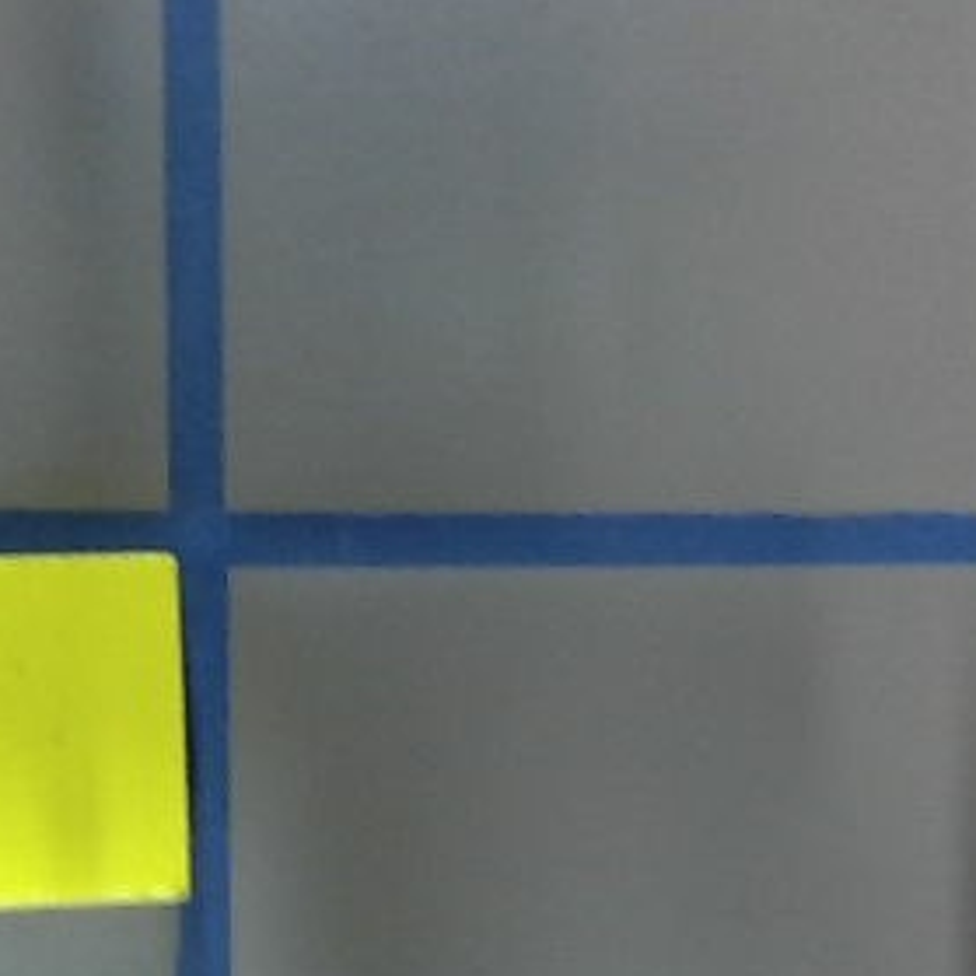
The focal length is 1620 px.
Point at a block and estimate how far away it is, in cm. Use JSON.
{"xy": [8, 690], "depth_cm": 23.5}
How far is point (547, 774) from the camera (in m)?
0.295
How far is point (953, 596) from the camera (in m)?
0.302
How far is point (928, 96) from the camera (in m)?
0.296
